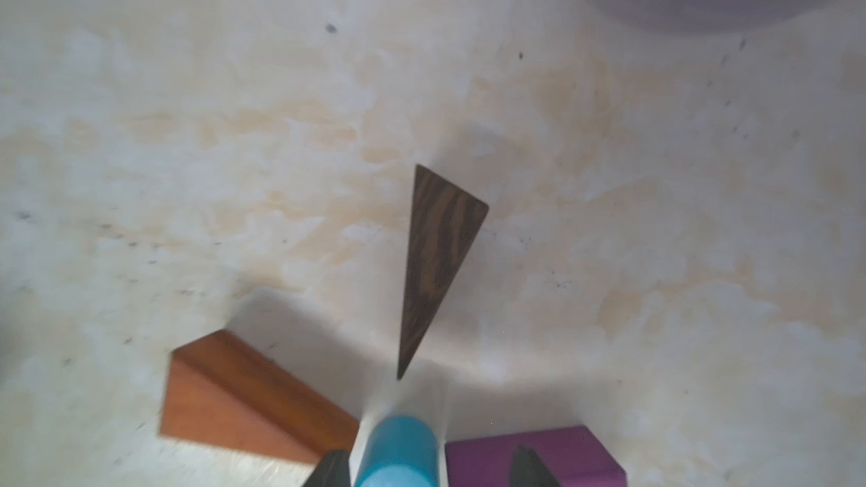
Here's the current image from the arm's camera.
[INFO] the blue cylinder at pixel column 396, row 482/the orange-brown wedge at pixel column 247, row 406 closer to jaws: The blue cylinder
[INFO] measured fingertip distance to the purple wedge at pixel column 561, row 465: 2.2 inches
